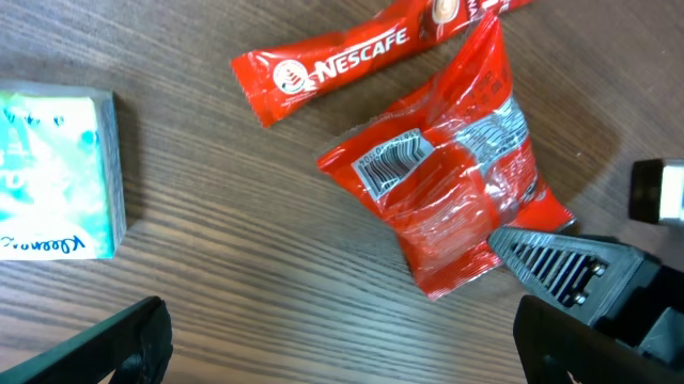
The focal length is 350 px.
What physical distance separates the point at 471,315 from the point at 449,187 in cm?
16.2

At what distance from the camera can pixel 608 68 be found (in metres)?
0.215

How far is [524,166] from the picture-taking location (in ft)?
0.594

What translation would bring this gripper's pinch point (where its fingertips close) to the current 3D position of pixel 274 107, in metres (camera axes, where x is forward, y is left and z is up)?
(0.065, 0.031, 0.074)

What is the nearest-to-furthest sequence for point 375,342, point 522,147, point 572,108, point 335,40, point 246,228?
point 335,40, point 522,147, point 246,228, point 572,108, point 375,342

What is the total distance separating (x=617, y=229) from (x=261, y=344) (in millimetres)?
295

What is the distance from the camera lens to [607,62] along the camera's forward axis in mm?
213

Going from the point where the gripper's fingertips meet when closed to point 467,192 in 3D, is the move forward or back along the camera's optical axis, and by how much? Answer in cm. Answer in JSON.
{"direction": "forward", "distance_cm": 7.3}

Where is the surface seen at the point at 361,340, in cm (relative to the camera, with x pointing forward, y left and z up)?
(25.8, -1.4, -11.0)

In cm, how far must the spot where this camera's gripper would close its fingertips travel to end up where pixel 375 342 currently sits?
18.8

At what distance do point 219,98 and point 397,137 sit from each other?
8.6cm

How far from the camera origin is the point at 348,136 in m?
0.187

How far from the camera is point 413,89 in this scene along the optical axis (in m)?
0.187

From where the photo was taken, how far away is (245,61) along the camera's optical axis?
0.147m

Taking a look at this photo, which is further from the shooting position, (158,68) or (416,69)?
(416,69)

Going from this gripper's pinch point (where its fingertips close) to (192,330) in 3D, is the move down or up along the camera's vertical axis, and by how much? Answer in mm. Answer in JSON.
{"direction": "down", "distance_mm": 52}

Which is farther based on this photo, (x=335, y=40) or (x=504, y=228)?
(x=504, y=228)

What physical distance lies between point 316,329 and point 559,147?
20.7cm

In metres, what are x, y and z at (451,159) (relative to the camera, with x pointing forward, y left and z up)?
(0.160, -0.050, 0.016)

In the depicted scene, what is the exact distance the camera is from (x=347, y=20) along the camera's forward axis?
16.5cm

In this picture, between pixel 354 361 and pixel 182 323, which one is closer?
pixel 182 323

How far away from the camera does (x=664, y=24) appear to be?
21.2cm

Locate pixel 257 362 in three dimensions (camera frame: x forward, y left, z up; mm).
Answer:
(240, 60, -118)

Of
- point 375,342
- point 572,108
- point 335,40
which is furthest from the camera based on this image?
point 375,342

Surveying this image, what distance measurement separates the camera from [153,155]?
0.549 feet

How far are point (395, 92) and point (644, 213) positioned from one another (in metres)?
0.184

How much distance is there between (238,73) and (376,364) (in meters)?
0.237
